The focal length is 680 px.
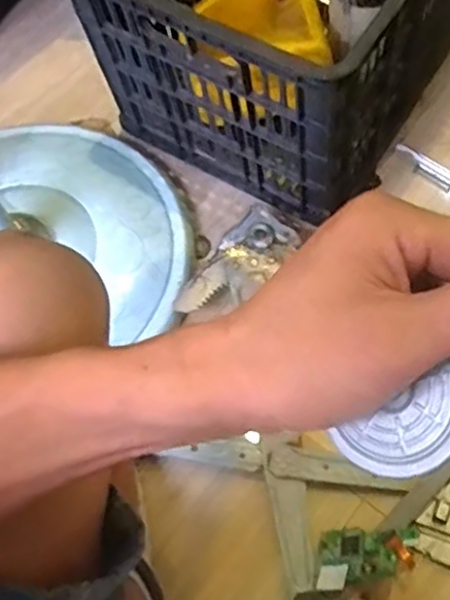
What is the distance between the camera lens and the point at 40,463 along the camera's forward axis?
0.863 ft

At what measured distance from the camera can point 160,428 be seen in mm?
249

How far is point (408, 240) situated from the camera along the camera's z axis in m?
0.22

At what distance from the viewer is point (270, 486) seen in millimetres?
697

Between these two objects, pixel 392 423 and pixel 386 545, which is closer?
pixel 392 423

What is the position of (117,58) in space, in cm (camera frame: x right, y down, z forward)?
(-11.2, -26.0, 76.1)

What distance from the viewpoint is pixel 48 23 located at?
1009 mm

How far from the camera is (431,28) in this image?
78.7 centimetres

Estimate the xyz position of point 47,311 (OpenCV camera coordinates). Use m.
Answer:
(-0.082, 0.006, 0.338)

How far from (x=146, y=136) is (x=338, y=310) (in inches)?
27.92

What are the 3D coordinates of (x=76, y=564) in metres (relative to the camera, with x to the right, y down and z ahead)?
(-0.074, 0.134, 0.358)

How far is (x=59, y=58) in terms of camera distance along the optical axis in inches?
37.18

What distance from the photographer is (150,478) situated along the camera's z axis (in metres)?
0.72

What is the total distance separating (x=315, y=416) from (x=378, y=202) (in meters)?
0.08

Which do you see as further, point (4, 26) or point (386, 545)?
point (4, 26)

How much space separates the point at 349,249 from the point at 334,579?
0.51 metres

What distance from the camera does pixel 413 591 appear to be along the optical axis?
647 mm

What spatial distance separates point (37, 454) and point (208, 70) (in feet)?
1.67

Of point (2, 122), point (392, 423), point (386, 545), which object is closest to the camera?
point (392, 423)

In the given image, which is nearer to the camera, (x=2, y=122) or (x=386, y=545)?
(x=386, y=545)

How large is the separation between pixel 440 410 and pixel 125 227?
626mm

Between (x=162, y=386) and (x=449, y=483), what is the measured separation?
521mm

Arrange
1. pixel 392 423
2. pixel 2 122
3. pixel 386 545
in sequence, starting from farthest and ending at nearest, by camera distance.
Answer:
1. pixel 2 122
2. pixel 386 545
3. pixel 392 423
